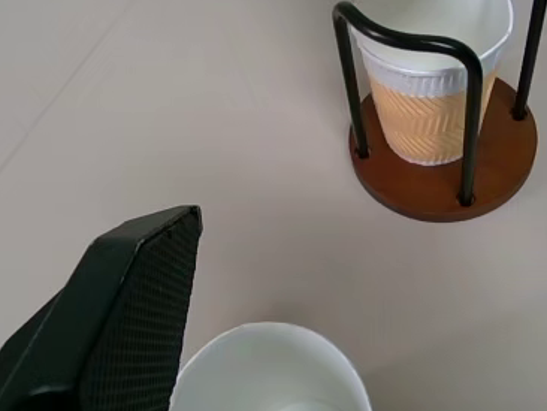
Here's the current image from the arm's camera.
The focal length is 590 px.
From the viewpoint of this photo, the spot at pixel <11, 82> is 44.7cm away.
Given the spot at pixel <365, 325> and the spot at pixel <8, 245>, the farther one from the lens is the spot at pixel <8, 245>.
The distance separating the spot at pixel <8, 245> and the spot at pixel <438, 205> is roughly 25.8cm.
